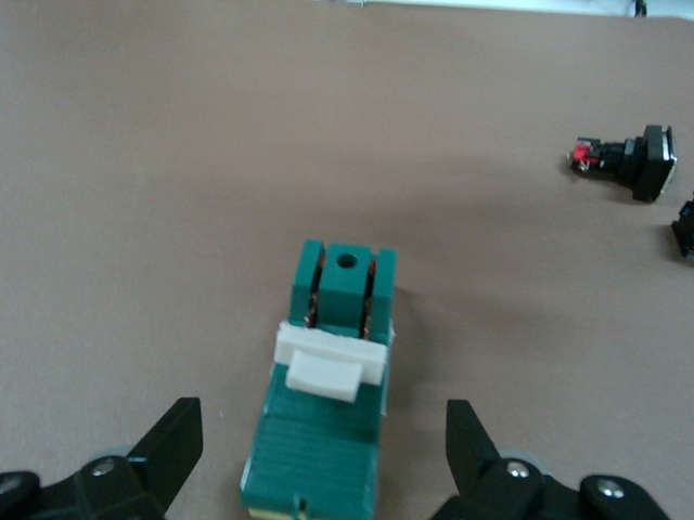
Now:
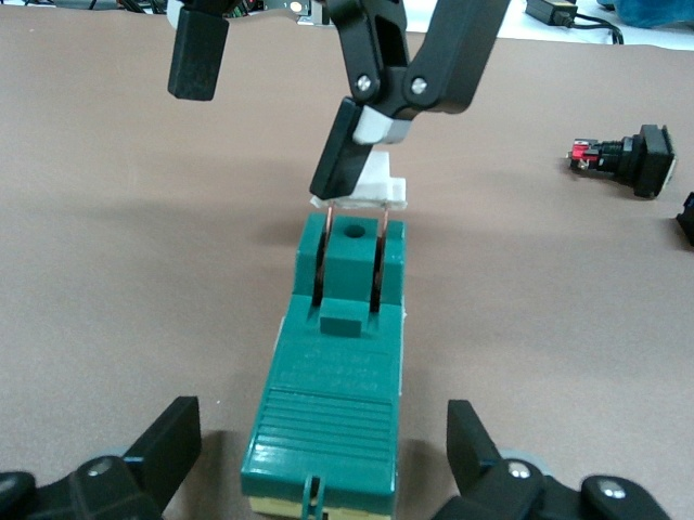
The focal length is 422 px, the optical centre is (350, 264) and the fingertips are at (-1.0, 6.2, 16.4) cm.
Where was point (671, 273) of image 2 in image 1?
[658, 286]
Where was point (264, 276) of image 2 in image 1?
[264, 287]
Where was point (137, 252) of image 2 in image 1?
[144, 261]
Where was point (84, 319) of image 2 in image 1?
[92, 323]
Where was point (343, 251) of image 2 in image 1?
[335, 283]
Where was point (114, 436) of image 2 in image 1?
[118, 435]
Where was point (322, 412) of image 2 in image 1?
[311, 439]
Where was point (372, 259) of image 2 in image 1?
[362, 290]
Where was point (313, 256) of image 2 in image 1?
[308, 286]
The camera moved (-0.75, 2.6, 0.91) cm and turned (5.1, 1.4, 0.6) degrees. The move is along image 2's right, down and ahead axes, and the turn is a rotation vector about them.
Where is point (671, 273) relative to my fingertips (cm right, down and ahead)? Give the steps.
Match in image 1: (658, 286)
Lens distortion: small
Corrected for the turn = (658, 286) rotated by (-5.1, -1.4, -0.6) degrees = (645, 320)
Parallax in y = 320 - 273 = 47 px
Pixels from centre = 320 - 264 = 56 px
Depth = (focal length * move down - pixels from centre * move ahead) / parallax = (422 * 2.6 - 56 * 0.91) / 47 = (1097.2 - 50.96) / 47 = 1046.24 / 47 = 22.3 cm
Right of the camera ≈ 17.2 cm
Down from the camera ≈ 0.5 cm
Offset = (right, down, depth) - fingertips = (17.2, 0.5, 22.3) - (-1.0, 6.2, 16.4) = (18.2, -5.7, 5.9) cm
Would the fingertips close on that exact spot? no
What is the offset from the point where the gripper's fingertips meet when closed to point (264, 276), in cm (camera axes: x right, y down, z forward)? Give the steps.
Match in image 1: (264, 287)
Lens distortion: small
Corrected for the turn = (264, 287) rotated by (-5.1, -1.4, -0.6) degrees = (253, 326)
Parallax in y = 326 - 276 = 50 px
Pixels from centre = 326 - 264 = 62 px
Depth = (focal length * move down - pixels from centre * move ahead) / parallax = (422 * 2.6 - 62 * 0.91) / 50 = (1097.2 - 56.42) / 50 = 1040.78 / 50 = 20.8 cm
Right of the camera = (x - centre x) * depth / focal length = (264 - 350) * 20.8 / 422 = -4.2 cm
Down from the camera = (y - centre y) * depth / focal length = (276 - 264) * 20.8 / 422 = 0.6 cm
Offset = (right, down, depth) - fingertips = (-4.2, 0.6, 20.8) - (-1.0, 6.2, 16.4) = (-3.2, -5.6, 4.4) cm
Would the fingertips close on that exact spot? no
